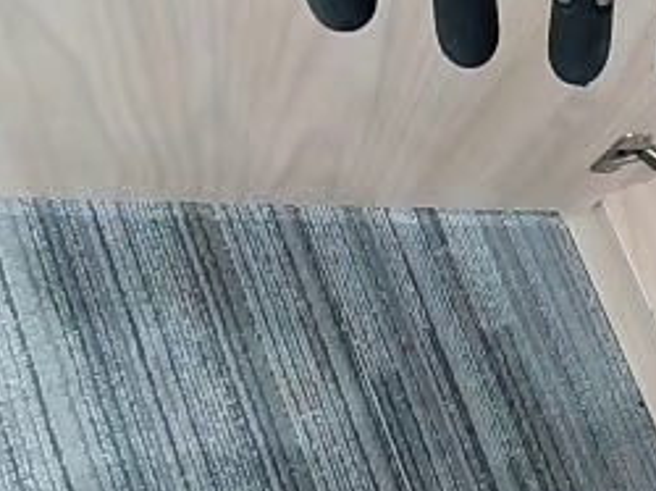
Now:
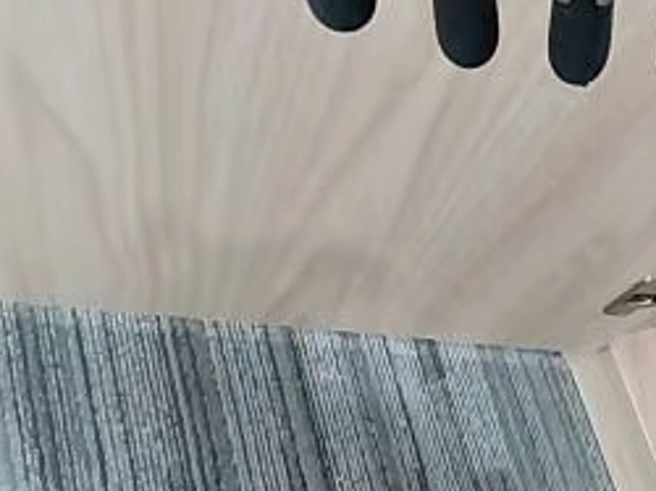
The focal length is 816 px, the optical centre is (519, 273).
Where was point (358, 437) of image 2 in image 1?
[370, 303]
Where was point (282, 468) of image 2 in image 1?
[302, 335]
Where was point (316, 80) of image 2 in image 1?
out of view
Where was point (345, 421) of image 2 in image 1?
[356, 290]
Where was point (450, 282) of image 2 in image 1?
[438, 150]
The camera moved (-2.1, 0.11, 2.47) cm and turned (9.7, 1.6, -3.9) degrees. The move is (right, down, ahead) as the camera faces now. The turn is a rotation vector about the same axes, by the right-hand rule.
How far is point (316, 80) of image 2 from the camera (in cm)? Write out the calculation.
Same point in image 1: out of view, so can't triangulate
Estimated depth ≈ 31.4 cm
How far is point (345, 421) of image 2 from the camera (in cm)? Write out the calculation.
Same point in image 1: (356, 290)
Lens distortion: small
Corrected for the turn = (356, 290) rotated by (-9.7, -1.6, 3.9) degrees = (324, 418)
Parallax in x = 324 − 345 = -21 px
Pixels from centre = 324 − 519 = -195 px
Depth = (focal length × move right − pixels from centre × move ahead) ÷ parallax = (816 × (-2.1) − (-195) × 2.47) ÷ (-21) = (-1713.6 − (-481.65)) ÷ (-21) = -1231.95 ÷ (-21) = 58.7 cm
